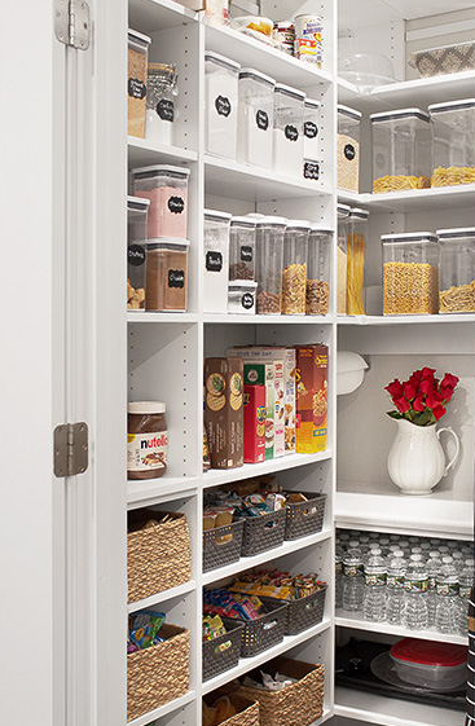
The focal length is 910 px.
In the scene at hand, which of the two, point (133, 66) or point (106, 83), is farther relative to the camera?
point (133, 66)

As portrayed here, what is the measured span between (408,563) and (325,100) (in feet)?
4.90

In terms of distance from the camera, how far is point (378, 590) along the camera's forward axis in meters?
2.89

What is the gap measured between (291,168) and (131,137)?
2.56ft

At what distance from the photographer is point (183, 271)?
224 cm

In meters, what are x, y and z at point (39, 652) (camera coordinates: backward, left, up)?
(-1.59, 0.34, -0.50)

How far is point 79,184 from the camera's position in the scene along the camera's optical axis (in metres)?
1.63

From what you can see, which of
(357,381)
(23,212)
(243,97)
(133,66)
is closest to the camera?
(23,212)

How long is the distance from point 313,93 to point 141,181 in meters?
0.95

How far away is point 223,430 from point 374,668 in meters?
1.14

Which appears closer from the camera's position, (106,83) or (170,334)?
(106,83)

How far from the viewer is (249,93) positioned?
2548 mm

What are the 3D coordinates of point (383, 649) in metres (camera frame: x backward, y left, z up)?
(-3.24, -0.52, -1.02)

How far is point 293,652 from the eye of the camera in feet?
9.79

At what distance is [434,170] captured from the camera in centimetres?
295

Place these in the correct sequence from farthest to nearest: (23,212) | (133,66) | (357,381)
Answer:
(357,381) → (133,66) → (23,212)

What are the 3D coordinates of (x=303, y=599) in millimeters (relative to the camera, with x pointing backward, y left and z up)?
(-2760, -200, -716)

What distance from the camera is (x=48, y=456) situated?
5.16 feet

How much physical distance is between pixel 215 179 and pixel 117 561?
122cm

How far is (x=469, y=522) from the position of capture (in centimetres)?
274

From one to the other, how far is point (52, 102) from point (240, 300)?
105 centimetres

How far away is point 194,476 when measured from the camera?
2.28 m

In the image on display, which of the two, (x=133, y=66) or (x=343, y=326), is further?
(x=343, y=326)
